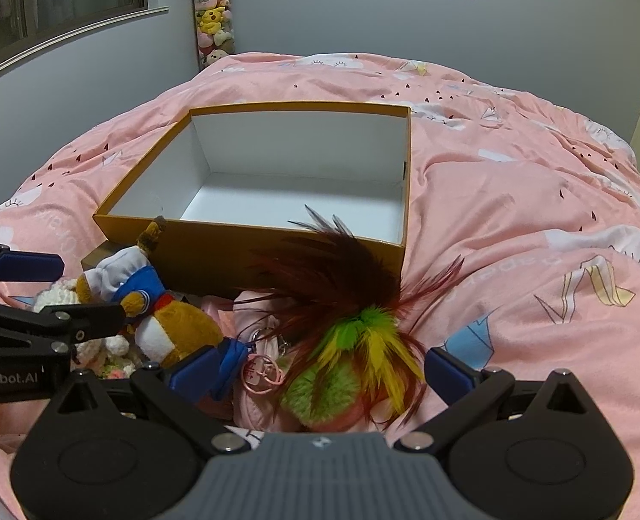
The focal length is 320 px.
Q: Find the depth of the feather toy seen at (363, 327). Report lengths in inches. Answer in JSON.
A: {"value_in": 8.1}
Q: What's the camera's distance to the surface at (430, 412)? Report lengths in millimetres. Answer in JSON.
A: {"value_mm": 157}
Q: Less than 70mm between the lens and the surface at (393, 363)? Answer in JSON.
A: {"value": false}
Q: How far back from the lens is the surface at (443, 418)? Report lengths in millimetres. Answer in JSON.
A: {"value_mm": 61}
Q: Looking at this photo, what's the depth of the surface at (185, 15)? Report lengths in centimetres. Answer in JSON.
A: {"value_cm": 158.6}
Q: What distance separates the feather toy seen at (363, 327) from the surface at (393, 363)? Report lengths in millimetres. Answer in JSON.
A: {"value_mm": 32}
